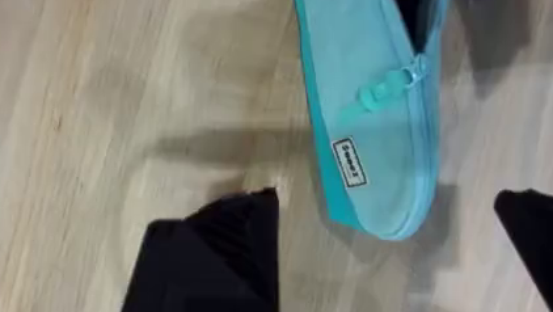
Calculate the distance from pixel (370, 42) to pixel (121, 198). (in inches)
About 8.4 in

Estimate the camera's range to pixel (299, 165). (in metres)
About 0.361 m

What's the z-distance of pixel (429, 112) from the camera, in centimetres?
About 27.0 cm

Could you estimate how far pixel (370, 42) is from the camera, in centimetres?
About 27.9 cm

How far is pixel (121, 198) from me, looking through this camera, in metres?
About 0.360 m

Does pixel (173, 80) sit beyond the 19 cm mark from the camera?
Yes

